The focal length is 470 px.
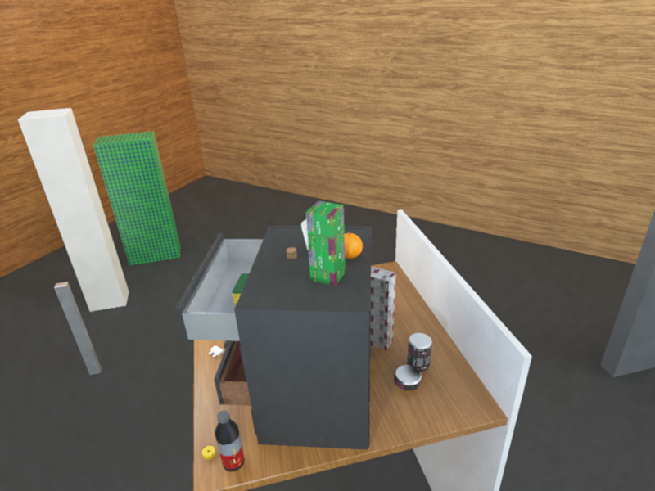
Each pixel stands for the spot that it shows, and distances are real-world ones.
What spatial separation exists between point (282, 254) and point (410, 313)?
720 mm

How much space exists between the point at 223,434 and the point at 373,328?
0.626 m

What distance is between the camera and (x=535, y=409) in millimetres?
2490

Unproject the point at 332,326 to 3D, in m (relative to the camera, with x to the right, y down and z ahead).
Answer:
(0.012, 0.188, 1.077)

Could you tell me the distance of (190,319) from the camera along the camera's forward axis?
1134 mm

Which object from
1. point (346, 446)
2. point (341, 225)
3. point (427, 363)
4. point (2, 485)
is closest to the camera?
point (341, 225)

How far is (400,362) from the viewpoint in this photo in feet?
5.160

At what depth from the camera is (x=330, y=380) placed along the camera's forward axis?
1166 millimetres

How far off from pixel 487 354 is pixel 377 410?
0.376m

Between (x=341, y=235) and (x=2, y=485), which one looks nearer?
(x=341, y=235)

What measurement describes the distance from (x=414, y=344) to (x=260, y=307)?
619 mm

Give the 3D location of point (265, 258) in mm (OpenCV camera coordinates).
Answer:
(-168, 34, 1265)

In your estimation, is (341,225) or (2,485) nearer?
(341,225)

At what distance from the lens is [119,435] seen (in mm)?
2450

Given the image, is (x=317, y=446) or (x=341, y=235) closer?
(x=341, y=235)

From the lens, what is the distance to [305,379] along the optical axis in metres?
1.171

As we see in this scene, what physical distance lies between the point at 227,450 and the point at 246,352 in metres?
0.281

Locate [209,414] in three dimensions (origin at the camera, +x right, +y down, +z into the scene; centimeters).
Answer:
(-35.9, 51.3, 141.6)

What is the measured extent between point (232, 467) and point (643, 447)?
6.906ft

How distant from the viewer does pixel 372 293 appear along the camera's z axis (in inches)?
60.29

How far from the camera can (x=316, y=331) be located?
1.088 meters

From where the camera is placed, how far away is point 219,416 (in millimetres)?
1175

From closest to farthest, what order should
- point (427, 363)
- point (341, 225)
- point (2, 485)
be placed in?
1. point (341, 225)
2. point (427, 363)
3. point (2, 485)
